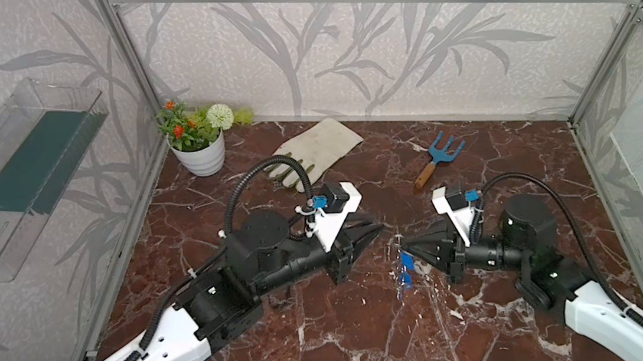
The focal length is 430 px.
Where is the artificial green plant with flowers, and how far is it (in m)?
(193, 127), 0.997 m
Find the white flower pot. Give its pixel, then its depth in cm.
(206, 161), 105.9 cm
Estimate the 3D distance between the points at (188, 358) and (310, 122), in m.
0.807
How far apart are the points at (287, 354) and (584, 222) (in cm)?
73.6
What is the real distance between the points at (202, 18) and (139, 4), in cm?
14.0
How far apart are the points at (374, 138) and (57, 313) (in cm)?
81.0
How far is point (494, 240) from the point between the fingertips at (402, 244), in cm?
14.4
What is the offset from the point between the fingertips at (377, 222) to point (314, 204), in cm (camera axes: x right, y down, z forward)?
-8.4, -3.9, -12.0
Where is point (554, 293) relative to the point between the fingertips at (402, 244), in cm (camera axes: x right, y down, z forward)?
18.5, 3.7, -13.8
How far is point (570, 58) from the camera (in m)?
1.143
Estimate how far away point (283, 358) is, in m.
0.833
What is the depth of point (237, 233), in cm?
50.6
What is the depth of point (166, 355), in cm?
47.0
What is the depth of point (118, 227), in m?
1.056
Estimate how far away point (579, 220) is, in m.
1.034
